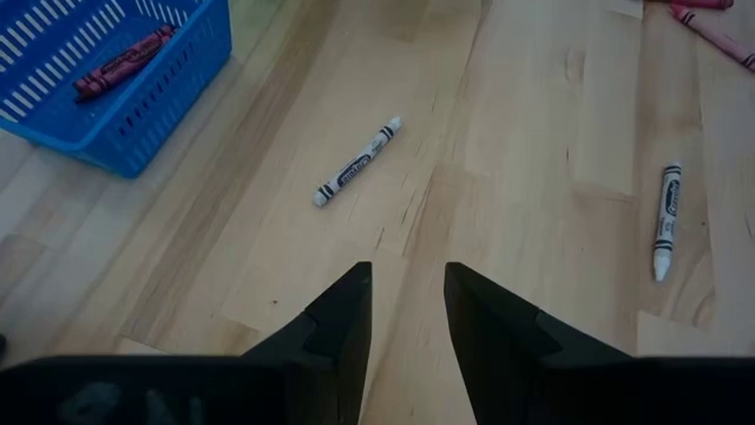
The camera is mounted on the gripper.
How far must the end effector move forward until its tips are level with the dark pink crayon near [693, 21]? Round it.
Approx. 28 centimeters.
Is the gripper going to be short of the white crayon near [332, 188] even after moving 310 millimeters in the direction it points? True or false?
False
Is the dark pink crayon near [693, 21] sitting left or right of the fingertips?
Should be right.
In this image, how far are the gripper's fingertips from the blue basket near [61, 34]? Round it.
The fingertips are 30 centimeters from the blue basket near [61, 34].
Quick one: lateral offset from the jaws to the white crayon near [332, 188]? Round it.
4 centimeters to the left to line up with the white crayon near [332, 188].
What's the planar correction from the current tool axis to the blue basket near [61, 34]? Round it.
The in-plane displacement from the gripper axis to the blue basket near [61, 34] amounts to 23 centimeters to the left and 8 centimeters up.
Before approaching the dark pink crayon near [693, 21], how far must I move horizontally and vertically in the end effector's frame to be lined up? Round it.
The sideways and vertical offset from the gripper's axis to the dark pink crayon near [693, 21] is 26 centimeters to the right and 10 centimeters up.
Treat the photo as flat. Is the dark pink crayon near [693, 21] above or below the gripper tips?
The dark pink crayon near [693, 21] appears above the gripper tips in the photo.
